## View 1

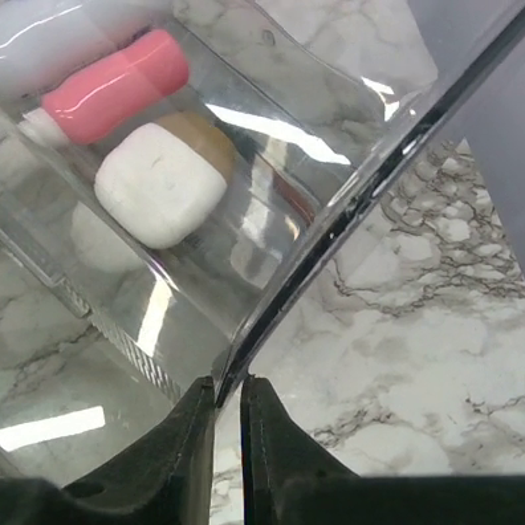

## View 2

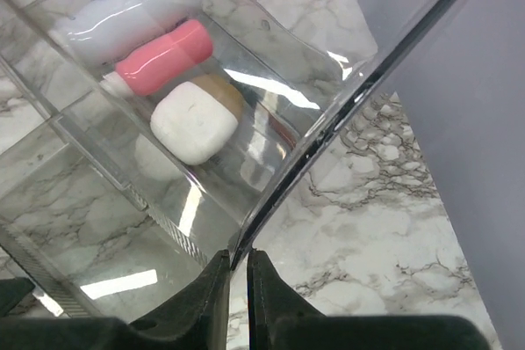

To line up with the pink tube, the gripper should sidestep left.
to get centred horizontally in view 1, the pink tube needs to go right.
